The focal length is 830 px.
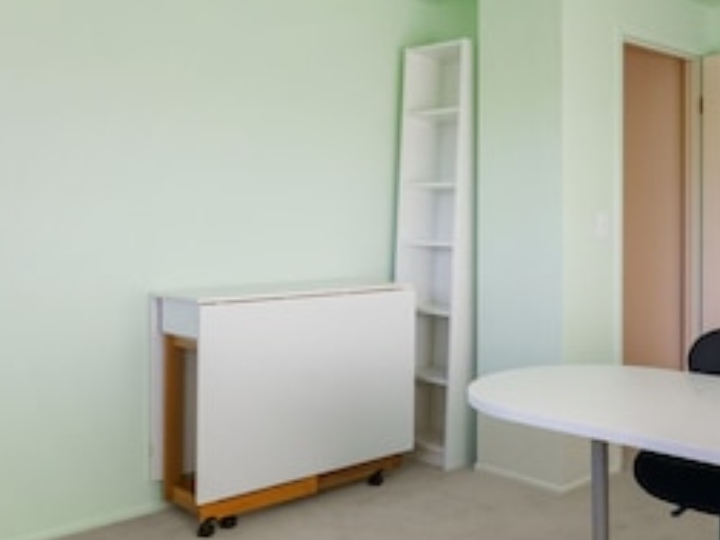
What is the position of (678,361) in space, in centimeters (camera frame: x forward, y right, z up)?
(431, 174, -50)

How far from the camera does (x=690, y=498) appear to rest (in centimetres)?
197

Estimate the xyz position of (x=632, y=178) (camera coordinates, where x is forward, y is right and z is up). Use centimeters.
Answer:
(447, 156, 52)

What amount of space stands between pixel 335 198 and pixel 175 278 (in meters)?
0.85

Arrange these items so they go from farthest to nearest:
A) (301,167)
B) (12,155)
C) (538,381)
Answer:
(301,167) → (12,155) → (538,381)

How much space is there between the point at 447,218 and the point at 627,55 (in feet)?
4.72

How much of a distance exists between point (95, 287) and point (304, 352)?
0.82 meters

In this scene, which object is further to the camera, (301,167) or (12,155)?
(301,167)

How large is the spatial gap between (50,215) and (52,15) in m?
0.73

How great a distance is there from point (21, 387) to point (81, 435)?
11.7 inches

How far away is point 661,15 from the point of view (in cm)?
382

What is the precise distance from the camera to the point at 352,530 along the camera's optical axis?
324 cm

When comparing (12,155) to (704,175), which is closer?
(12,155)

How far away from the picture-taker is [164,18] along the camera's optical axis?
3484mm

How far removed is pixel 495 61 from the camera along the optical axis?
12.1ft

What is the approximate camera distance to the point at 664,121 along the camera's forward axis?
14.0 feet

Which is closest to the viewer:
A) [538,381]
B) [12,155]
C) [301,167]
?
[538,381]

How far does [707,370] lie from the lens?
7.89 ft

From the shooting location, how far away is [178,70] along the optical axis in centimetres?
353

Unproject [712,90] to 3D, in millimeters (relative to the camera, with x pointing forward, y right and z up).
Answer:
(3988, 1832, 934)

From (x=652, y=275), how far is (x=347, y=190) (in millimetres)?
1738

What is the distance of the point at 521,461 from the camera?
3688mm
